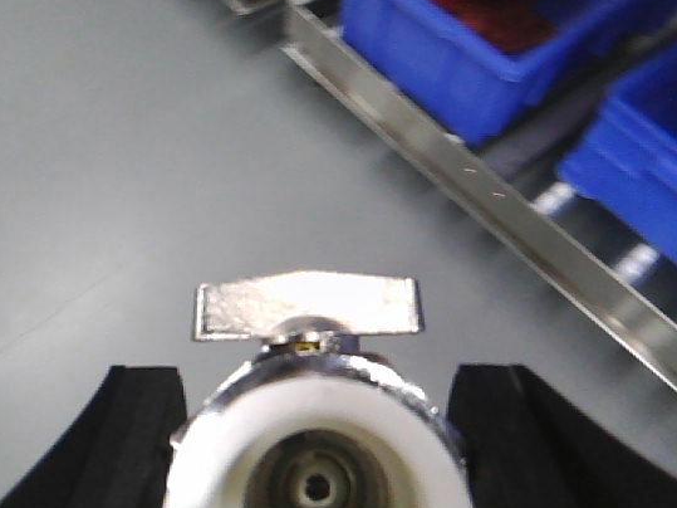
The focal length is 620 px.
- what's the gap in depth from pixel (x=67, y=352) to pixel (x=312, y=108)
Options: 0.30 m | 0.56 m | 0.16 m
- 0.30 m
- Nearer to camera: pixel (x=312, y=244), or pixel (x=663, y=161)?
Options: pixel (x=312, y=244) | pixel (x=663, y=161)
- pixel (x=663, y=161)
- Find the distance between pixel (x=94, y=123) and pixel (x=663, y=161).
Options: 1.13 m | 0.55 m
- 1.13 m
